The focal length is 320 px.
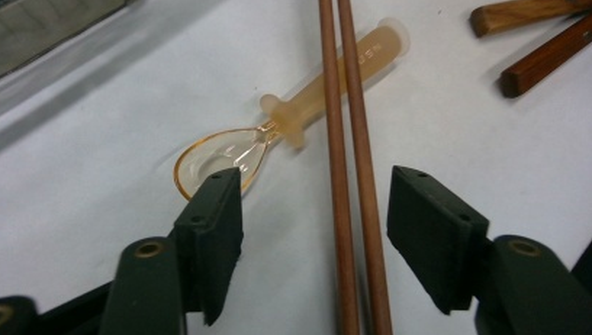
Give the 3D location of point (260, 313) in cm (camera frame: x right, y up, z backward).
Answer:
(-1.5, -6.1, -12.9)

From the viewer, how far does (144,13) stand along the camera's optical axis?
148 millimetres

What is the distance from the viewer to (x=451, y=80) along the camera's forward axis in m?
0.174

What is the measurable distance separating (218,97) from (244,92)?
0.041 feet

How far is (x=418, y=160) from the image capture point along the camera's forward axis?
160 mm

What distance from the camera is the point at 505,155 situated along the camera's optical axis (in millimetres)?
170

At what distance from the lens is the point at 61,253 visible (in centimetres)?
12.0

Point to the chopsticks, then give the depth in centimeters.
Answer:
(366,174), 13.6 centimeters

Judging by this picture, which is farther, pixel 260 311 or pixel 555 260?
pixel 260 311

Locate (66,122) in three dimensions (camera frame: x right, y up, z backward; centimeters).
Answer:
(-9.7, 1.9, -13.1)

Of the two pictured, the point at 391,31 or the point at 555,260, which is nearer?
the point at 555,260

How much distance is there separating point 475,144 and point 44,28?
20.5cm

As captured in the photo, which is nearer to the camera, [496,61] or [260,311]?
[260,311]

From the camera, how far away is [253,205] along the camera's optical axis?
0.455ft

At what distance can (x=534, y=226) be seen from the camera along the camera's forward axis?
0.538ft

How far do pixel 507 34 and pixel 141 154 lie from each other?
21.4 cm

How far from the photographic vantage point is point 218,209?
0.076 metres

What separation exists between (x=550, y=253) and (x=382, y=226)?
85 millimetres

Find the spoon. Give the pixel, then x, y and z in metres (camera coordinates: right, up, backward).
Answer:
(289, 128), at (-0.003, 0.018, -0.141)
